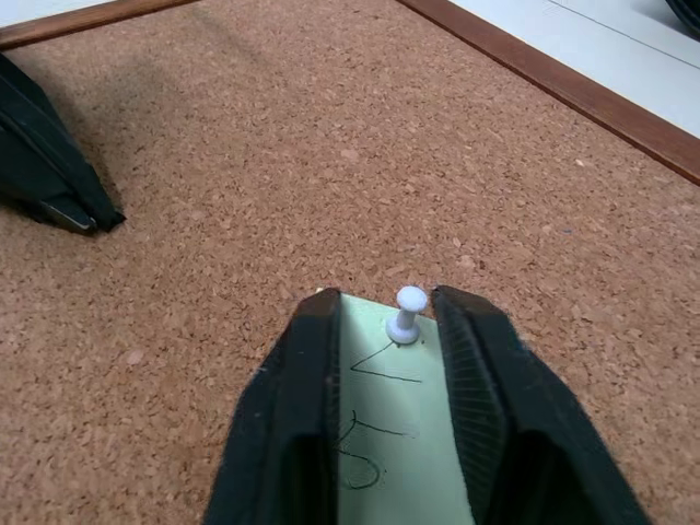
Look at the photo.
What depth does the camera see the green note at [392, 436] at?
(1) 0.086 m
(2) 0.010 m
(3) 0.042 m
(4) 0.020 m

1

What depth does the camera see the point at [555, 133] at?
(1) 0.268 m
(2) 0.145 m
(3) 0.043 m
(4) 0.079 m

2

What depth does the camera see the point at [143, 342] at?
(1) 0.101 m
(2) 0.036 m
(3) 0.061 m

1

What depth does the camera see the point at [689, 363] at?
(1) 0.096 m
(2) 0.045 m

1

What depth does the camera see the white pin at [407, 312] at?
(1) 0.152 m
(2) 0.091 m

2

